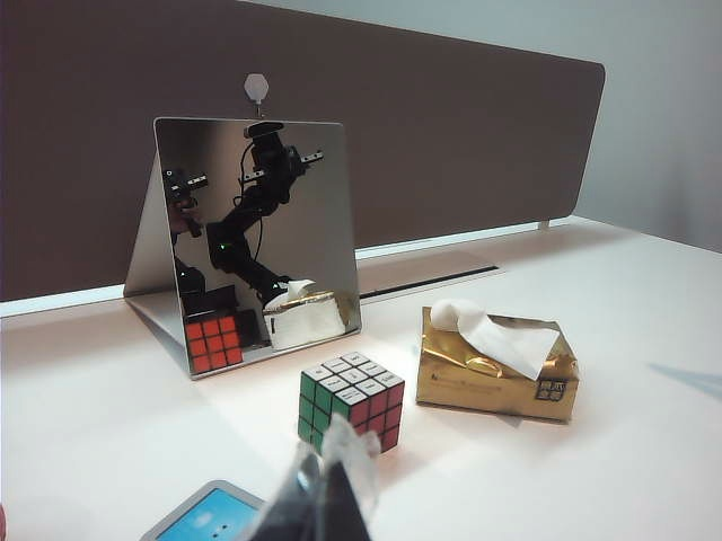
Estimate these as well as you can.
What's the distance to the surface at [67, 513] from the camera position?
Roughly 317 mm.

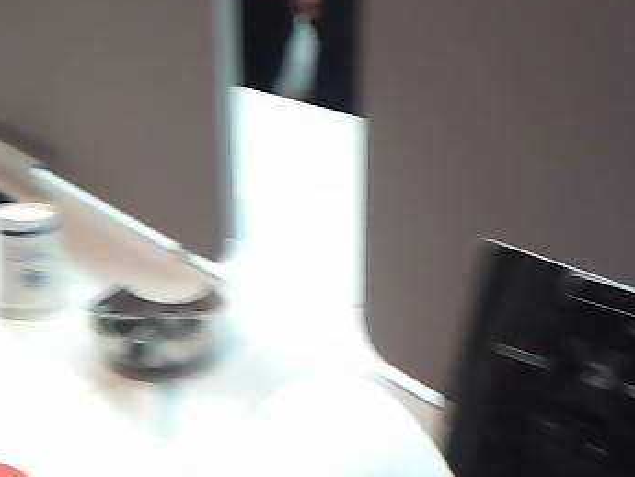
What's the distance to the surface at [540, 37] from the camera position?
Roughly 503 mm.

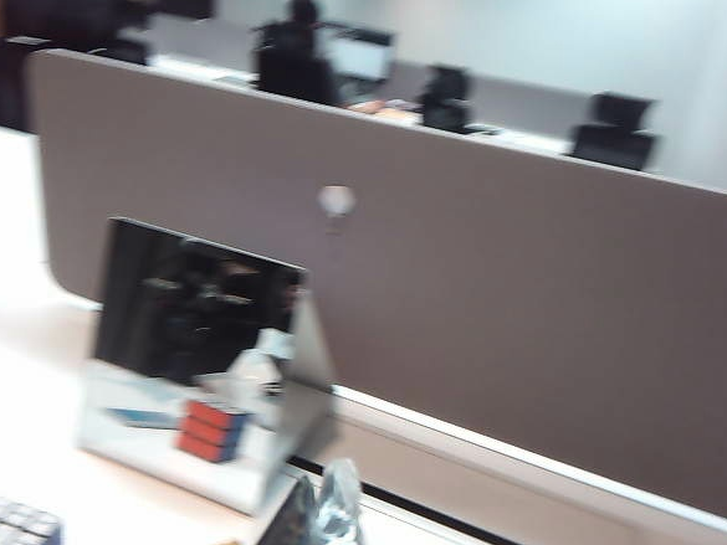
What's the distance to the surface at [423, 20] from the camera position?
Roughly 3982 mm.

